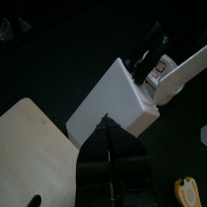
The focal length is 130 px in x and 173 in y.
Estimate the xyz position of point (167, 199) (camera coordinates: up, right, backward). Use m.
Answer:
(-0.143, 0.128, -0.252)

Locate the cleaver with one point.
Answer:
(182, 74)

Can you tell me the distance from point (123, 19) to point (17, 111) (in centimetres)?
48.9

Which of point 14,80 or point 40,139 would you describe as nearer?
point 40,139

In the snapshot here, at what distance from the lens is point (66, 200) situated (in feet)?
0.376

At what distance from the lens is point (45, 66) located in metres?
0.314

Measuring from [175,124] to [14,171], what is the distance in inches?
14.02

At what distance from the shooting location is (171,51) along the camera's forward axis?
1.655 ft

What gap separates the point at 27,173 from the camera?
115 millimetres

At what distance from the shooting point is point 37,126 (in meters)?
0.135

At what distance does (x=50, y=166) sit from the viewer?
0.401 ft

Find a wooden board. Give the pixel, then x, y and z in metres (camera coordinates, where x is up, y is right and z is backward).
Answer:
(32, 153), at (-0.036, -0.069, -0.123)

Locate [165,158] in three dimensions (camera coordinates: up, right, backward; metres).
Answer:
(-0.094, 0.141, -0.289)

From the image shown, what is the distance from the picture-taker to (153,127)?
0.320 meters

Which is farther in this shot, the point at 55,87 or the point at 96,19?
the point at 96,19

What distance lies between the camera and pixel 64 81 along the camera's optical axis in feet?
1.009

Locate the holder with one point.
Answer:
(113, 101)

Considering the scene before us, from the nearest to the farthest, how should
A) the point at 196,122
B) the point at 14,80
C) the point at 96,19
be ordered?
1. the point at 14,80
2. the point at 196,122
3. the point at 96,19

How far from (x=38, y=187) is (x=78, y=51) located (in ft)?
0.998

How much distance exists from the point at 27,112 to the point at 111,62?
28.1 cm
